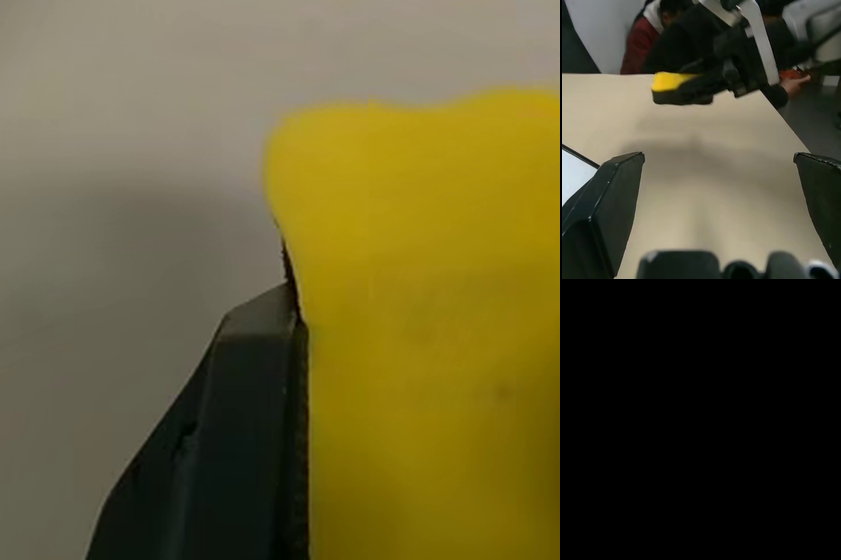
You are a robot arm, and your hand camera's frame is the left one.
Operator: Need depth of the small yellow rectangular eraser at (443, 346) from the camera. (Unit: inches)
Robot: Roughly 3.2 inches
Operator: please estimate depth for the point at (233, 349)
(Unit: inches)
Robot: Roughly 3.2 inches
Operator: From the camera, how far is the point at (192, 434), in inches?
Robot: Roughly 2.9 inches
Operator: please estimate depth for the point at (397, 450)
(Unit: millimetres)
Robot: Roughly 79 millimetres
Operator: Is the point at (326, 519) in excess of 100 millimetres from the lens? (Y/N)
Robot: N
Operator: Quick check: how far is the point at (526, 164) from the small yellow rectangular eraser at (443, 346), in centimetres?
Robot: Roughly 2.1 centimetres
